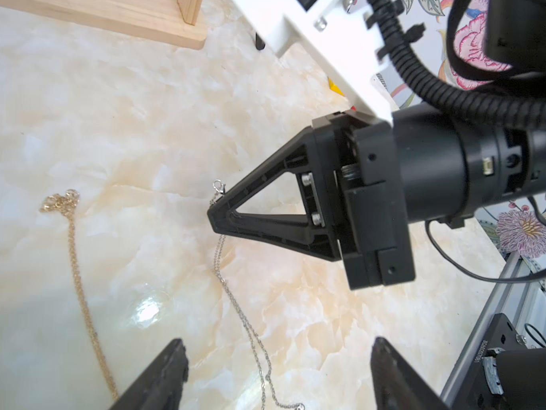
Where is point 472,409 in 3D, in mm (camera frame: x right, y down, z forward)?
(196, 187, 258)

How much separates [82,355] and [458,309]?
38.6cm

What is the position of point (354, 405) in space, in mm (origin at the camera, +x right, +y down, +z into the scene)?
(65, 149, 212)

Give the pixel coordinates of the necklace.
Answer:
(245, 325)

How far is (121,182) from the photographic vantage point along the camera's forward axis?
7.97 inches

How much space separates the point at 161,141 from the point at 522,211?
62.4cm

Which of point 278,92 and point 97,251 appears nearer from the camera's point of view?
point 97,251

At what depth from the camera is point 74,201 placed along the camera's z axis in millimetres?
182

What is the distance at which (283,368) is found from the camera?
0.651 ft

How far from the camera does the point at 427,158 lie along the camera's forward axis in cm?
11.3

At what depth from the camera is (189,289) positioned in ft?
0.63

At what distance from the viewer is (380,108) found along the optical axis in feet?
0.37

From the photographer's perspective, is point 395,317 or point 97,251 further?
point 395,317

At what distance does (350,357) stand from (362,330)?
28mm

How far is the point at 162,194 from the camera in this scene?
8.41 inches

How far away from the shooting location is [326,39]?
0.11 meters

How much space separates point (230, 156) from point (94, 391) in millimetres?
189

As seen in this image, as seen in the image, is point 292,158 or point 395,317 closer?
point 292,158
